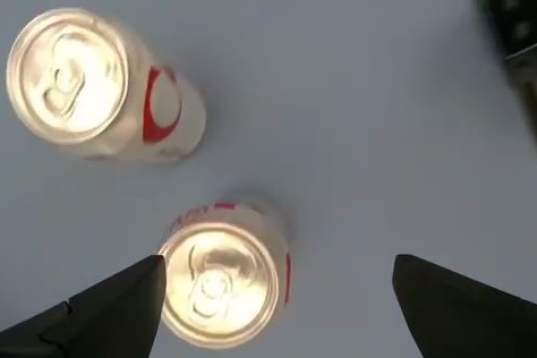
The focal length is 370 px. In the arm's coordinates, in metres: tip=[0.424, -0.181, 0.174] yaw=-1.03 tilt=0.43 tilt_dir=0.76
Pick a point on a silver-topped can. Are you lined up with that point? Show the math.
Silver-topped can: at (110, 105)
Spot straight below the gripper: (281, 259)
Error right in the picture ≈ -0.074 m
Error up in the picture ≈ 0.069 m
Picture right, in the arm's axes = (cos(yaw), sin(yaw)) = (cos(-1.03), sin(-1.03)) = (0.515, -0.857)
Picture up, in the arm's axes = (-sin(yaw), cos(yaw)) = (0.857, 0.515)
Move = error right * picture right + error up * picture up = -0.074 * (0.515, -0.857) + 0.069 * (0.857, 0.515) = (0.021, 0.099) m
New position = tip + move = (0.424, -0.181) + (0.021, 0.099) = (0.445, -0.082) m
Distance to move = sqrt(0.021^2 + 0.099^2) = 0.101 m
Lined up (within 0.02 m)? 0.101 >= 0.02, so no
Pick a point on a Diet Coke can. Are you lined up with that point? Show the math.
Diet Coke can: at (223, 250)
Spot straight below the gripper: (281, 259)
Error right in the picture ≈ -0.024 m
Error up in the picture ≈ 0.004 m
Picture right, in the arm's axes = (cos(yaw), sin(yaw)) = (cos(-1.03), sin(-1.03)) = (0.515, -0.857)
Picture up, in the arm's axes = (-sin(yaw), cos(yaw)) = (0.857, 0.515)
Move = error right * picture right + error up * picture up = -0.024 * (0.515, -0.857) + 0.004 * (0.857, 0.515) = (-0.009, 0.023) m
New position = tip + move = (0.424, -0.181) + (-0.009, 0.023) = (0.415, -0.158) m
Distance to move = sqrt((-0.009)^2 + 0.023^2) = 0.025 m
Lined up (within 0.02 m)? 0.025 >= 0.02, so no
